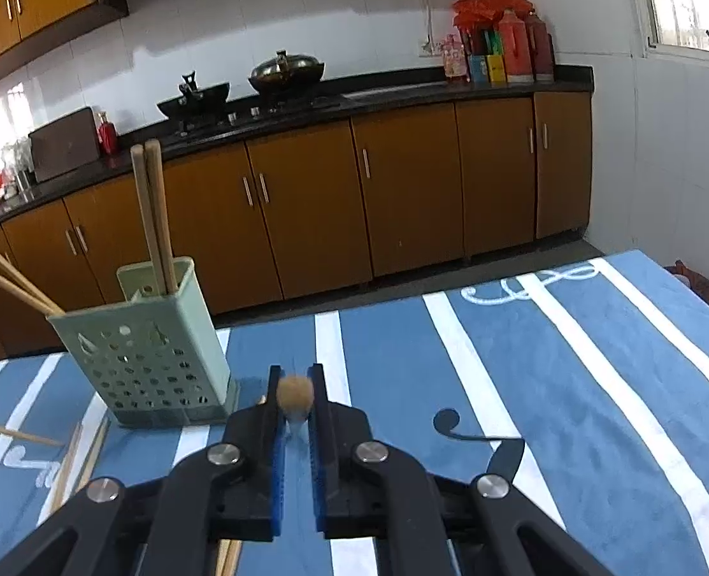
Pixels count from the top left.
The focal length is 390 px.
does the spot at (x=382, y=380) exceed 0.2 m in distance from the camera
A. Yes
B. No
A
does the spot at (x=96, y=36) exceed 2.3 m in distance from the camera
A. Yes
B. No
B
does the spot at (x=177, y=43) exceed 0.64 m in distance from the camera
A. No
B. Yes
B
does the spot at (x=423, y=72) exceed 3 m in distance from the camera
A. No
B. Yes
A
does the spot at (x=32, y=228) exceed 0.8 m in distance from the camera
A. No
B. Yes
B
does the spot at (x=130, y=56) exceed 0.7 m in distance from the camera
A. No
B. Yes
B
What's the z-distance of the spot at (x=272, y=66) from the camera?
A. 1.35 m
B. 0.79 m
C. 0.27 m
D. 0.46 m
A
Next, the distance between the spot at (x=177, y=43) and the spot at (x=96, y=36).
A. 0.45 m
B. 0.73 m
A
